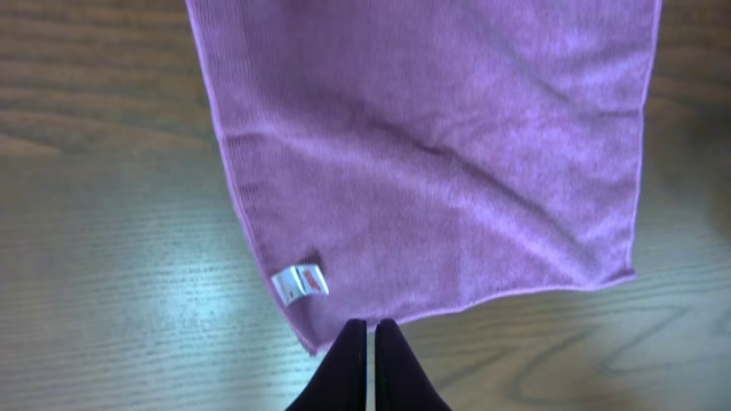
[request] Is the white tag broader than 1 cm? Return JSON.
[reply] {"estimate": true}
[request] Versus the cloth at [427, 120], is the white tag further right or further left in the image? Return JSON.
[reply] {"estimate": "left"}
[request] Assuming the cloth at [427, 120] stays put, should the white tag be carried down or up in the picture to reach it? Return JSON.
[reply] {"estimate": "up"}
